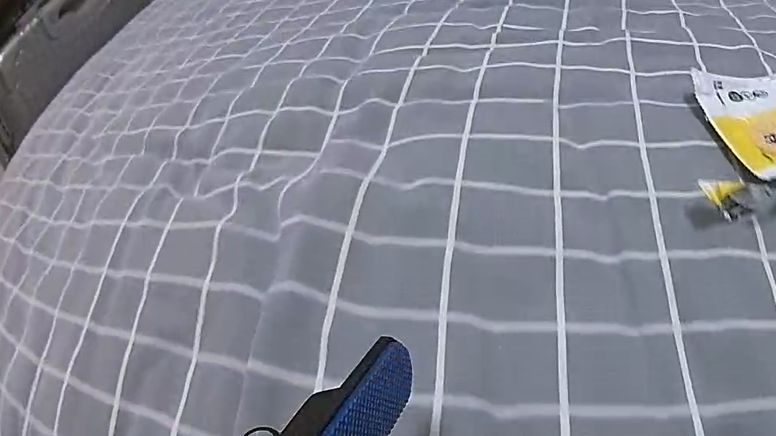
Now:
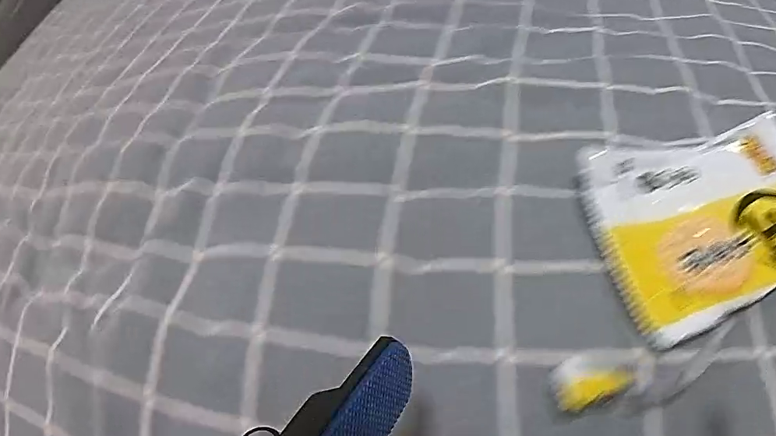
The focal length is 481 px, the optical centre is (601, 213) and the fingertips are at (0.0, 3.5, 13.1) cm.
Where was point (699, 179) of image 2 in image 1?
[770, 95]
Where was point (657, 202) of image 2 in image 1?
[743, 106]
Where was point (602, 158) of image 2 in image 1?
[703, 80]
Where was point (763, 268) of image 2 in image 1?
out of view
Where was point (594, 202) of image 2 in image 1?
[700, 106]
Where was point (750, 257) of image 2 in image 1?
out of view
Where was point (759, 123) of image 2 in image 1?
out of view
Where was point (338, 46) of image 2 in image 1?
[476, 20]
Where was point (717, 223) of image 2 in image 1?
out of view
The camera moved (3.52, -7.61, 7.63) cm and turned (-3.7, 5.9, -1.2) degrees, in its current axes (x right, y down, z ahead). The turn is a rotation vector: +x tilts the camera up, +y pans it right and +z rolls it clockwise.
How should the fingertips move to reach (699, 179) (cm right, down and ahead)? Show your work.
Match in image 1: (770, 95)
Lens distortion: too large to triangulate
Depth by eye ≈ 21.4 cm
Right of the camera = (x − centre x) × depth / focal length = (699 − 601) × 21.4 / 481 = 4.4 cm
Down from the camera = (y − centre y) × depth / focal length = (179 − 213) × 21.4 / 481 = -1.5 cm
Offset = (right, down, depth) − fingertips = (4.4, -1.5, 21.4) − (0.0, 3.5, 13.1) = (4.4, -5.0, 8.3) cm
Between the fingers? no
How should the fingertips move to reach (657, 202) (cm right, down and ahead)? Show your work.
Match in image 1: (743, 106)
Lens distortion: small
Corrected for the turn = (743, 106) rotated by (3.7, -5.9, 1.2) degrees = (695, 78)
Shift in y = 78 − 202 = -124 px
Pixels from centre = 78 − 213 = -135 px
Depth = (focal length × move down − pixels from centre × move ahead) / shift = (481 × (-7.61) − (-135) × 7.63) / (-124) = (-3660.41 − (-1030.05)) / (-124) = -2630.36 / (-124) = 21.2 cm
Right of the camera = (x − centre x) × depth / focal length = (657 − 601) × 21.2 / 481 = 2.5 cm
Down from the camera = (y − centre y) × depth / focal length = (202 − 213) × 21.2 / 481 = -0.5 cm
Offset = (right, down, depth) − fingertips = (2.5, -0.5, 21.2) − (0.0, 3.5, 13.1) = (2.5, -4.0, 8.1) cm
Between the fingers? no
